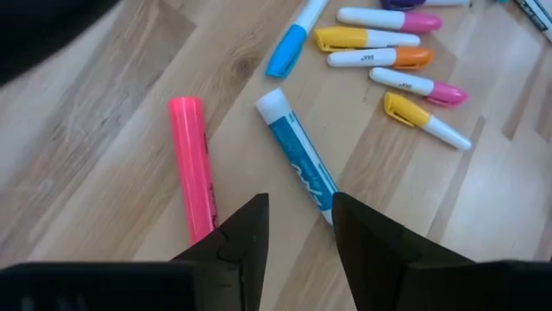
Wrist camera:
If the pink marker at (x=185, y=106) and the blue-and-white marker at (x=274, y=109) were packed into a tray keeping their left-to-right order from the photo, which end would the pink marker at (x=185, y=106) go in, left or right?
a: right
b: left
b
In standard pixel coordinates, does the pink marker at (x=185, y=106) have a larger x-coordinate than the blue-and-white marker at (x=274, y=109)?
a: no
b: yes
a
